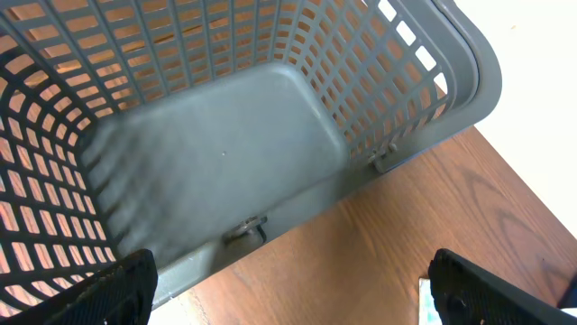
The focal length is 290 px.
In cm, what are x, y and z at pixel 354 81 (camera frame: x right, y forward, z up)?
(8.7, 39.6, 11.0)

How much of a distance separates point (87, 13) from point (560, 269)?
2.568 ft

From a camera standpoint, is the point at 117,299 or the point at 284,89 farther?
the point at 284,89

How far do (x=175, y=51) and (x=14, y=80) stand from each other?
167mm

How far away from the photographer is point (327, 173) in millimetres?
466

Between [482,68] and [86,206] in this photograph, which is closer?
[482,68]

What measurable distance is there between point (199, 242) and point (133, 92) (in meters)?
0.225

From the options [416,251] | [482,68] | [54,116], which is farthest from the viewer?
[416,251]

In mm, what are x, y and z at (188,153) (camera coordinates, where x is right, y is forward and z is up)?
(-152, 437, 14)

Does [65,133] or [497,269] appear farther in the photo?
[497,269]

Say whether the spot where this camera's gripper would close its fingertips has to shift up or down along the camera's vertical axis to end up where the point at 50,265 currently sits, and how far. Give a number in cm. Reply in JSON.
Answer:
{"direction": "down", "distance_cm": 6.2}

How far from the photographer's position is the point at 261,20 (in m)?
0.408

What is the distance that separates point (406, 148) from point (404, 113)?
0.156m

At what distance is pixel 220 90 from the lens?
0.481m

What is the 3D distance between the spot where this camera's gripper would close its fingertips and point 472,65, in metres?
0.246

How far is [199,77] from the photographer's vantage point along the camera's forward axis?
44.8 cm

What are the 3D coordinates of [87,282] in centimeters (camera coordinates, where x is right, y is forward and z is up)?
(-5.2, 7.4, -3.0)

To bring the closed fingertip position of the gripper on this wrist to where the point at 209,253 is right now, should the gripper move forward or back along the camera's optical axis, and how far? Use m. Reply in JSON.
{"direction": "forward", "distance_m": 0.063}

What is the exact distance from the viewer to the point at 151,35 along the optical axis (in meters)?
0.326

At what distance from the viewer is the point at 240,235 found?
16.6cm

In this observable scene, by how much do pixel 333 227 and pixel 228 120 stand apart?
237 millimetres

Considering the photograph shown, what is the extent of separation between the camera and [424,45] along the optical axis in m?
0.281

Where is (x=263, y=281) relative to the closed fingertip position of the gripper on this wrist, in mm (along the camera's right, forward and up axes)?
(-37, 324, -135)

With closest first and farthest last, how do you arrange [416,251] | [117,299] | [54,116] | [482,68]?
[117,299] → [482,68] → [54,116] → [416,251]

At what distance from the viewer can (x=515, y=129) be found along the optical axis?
0.534 m

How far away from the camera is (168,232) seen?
0.397 meters

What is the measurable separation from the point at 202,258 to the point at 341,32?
337mm
